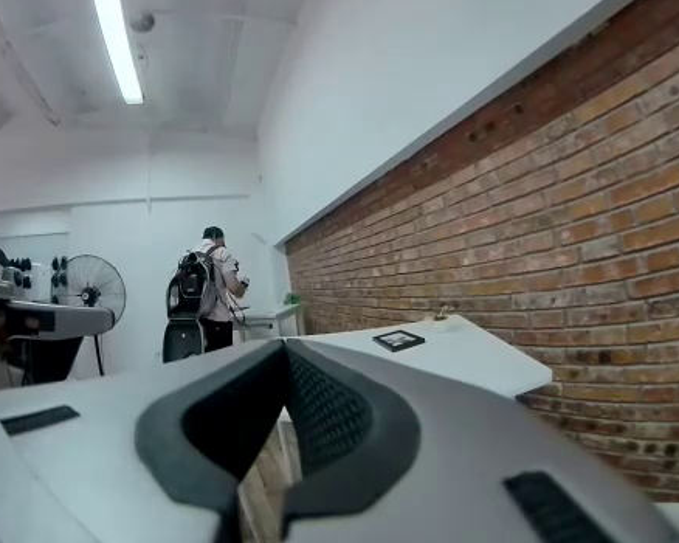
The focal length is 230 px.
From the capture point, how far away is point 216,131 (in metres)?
2.496

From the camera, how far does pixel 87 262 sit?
4.722 ft

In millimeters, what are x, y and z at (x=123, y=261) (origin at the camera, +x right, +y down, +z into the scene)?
(-2358, -11, 1900)

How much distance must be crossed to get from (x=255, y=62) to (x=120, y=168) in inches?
82.16

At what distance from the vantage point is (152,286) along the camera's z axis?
2.061m

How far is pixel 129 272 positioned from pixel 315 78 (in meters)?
2.668

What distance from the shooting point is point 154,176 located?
208.2 centimetres

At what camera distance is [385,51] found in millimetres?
738

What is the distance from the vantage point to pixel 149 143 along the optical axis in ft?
6.664

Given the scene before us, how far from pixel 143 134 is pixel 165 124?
323 mm

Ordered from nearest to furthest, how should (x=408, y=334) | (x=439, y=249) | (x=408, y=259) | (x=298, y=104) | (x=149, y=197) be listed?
(x=408, y=334)
(x=439, y=249)
(x=408, y=259)
(x=298, y=104)
(x=149, y=197)

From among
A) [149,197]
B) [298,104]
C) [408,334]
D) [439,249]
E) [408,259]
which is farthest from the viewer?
[149,197]

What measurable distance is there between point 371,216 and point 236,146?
2.467 meters

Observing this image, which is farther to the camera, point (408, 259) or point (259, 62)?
point (259, 62)

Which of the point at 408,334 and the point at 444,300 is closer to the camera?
the point at 408,334

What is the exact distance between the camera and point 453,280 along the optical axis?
0.937m

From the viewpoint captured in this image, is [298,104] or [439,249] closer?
[439,249]

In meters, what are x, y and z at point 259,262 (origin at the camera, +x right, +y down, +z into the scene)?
(-0.953, -0.086, 2.687)

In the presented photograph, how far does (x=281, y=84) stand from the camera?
1740mm

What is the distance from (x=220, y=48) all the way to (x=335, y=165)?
5.930 feet

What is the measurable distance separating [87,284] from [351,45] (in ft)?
9.511

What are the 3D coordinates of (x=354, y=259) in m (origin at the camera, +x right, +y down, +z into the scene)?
(0.097, -0.074, 1.533)

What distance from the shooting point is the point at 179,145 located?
2.236 m
